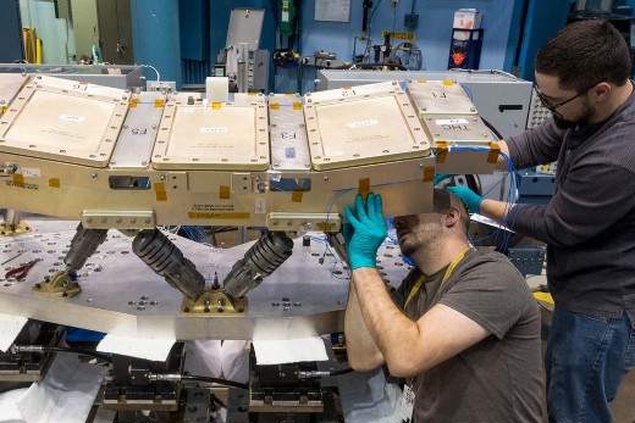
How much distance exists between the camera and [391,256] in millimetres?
2089

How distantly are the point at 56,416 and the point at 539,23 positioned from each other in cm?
451

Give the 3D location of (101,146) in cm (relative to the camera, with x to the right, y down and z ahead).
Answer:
(-53, -16, 144)

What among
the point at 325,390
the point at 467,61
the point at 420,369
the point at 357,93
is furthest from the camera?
the point at 467,61

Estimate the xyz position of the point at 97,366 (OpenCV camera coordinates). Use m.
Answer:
(-0.75, 0.53, 1.95)

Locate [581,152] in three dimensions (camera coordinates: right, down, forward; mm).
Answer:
(750, -164, 1826)

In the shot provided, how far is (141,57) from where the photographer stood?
3778 mm

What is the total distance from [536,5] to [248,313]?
4145mm

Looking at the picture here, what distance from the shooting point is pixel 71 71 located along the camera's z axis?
120 inches

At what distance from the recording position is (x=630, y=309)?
1.86 meters

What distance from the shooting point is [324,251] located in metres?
2.06

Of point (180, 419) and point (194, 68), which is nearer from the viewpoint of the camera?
point (180, 419)

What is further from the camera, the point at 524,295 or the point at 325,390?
the point at 325,390

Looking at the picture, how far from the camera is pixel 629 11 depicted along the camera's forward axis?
525 cm

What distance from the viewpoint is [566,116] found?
1.83 meters

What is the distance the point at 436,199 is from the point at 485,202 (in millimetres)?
417

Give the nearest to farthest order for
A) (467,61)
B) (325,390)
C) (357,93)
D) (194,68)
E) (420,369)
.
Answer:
(420,369), (357,93), (325,390), (467,61), (194,68)

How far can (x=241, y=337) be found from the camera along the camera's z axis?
1638mm

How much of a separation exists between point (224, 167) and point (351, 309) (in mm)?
520

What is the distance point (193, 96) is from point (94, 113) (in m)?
0.28

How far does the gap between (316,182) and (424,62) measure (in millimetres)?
4635

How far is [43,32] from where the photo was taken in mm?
9200

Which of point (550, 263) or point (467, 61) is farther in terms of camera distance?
point (467, 61)
